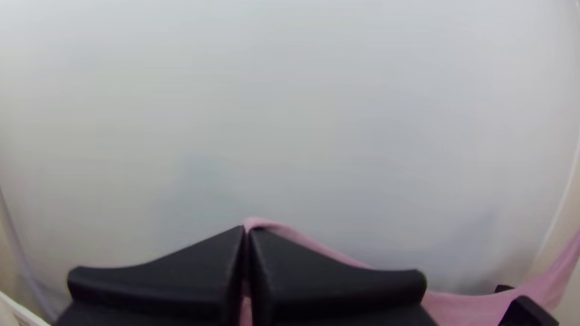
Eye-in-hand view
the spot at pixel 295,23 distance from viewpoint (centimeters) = 32
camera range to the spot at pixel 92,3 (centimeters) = 26
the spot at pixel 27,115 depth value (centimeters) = 30
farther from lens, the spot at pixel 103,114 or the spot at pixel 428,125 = spot at pixel 428,125
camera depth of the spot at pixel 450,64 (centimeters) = 36
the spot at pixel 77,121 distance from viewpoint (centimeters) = 33
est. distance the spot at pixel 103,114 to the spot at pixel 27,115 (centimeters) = 22
